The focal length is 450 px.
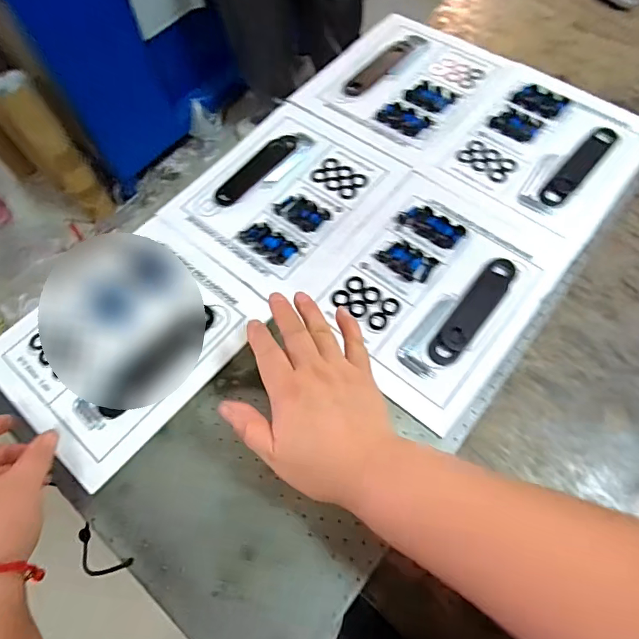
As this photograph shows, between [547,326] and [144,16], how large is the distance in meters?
1.28

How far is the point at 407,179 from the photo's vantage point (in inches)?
19.97

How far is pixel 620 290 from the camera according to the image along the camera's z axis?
1.460 feet

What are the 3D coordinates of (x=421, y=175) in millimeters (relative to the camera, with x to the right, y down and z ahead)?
(114, -160, 507)

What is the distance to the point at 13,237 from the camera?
148.4 cm

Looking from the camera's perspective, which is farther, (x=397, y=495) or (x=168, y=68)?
(x=168, y=68)

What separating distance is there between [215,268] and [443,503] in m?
0.32

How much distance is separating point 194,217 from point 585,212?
0.42 metres

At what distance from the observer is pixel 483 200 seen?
491mm

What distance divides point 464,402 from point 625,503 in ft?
0.47

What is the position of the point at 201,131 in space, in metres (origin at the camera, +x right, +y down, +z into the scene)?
(-0.395, -0.631, 1.525)

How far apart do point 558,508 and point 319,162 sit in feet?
1.37

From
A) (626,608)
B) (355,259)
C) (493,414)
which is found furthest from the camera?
(355,259)

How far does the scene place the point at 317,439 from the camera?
286 mm

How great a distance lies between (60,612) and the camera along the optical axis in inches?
33.82

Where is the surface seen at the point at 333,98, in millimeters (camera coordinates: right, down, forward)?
(18, -276, 568)

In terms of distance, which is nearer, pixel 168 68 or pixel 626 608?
pixel 626 608

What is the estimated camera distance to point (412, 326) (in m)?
0.43

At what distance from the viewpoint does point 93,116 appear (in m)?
1.26

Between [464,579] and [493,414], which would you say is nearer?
[464,579]

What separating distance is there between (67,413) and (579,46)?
0.75 meters

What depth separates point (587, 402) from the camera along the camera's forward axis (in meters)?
0.40

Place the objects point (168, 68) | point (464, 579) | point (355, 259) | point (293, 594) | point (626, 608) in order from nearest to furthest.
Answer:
point (626, 608) → point (464, 579) → point (293, 594) → point (355, 259) → point (168, 68)
